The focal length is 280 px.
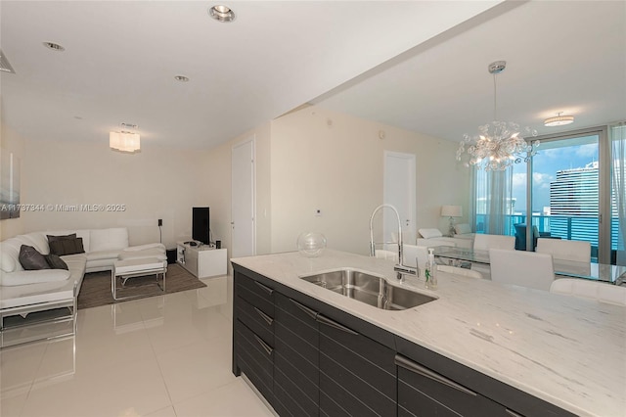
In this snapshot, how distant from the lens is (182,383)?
7.13 feet

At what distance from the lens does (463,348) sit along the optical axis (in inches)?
35.1

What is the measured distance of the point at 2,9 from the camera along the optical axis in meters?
1.73

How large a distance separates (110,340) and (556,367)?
350 centimetres

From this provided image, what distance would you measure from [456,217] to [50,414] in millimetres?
6978

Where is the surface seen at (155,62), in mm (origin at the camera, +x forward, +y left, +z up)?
(2377, 1319, 1221)

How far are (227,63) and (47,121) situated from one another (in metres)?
3.60

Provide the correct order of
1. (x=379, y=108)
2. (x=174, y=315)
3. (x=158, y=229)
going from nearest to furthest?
(x=174, y=315), (x=379, y=108), (x=158, y=229)

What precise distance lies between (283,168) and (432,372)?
130 inches

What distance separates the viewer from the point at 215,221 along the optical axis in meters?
6.01

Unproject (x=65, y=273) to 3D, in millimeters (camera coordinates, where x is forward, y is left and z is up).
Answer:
(3365, 2931, -769)

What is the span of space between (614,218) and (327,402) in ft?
20.9

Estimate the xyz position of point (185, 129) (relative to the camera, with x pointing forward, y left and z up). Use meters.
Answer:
(4.66, 2.09, 1.29)

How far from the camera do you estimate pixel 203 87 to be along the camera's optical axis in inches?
114

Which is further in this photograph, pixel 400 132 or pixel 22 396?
pixel 400 132

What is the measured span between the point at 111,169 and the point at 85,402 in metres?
5.27

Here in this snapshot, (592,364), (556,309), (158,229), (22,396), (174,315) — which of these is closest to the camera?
(592,364)

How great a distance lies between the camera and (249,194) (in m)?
4.46

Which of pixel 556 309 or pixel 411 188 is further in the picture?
pixel 411 188

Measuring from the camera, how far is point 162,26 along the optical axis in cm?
192

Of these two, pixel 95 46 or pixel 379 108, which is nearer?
pixel 95 46

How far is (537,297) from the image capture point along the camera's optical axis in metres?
1.39

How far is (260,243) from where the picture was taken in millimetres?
4180
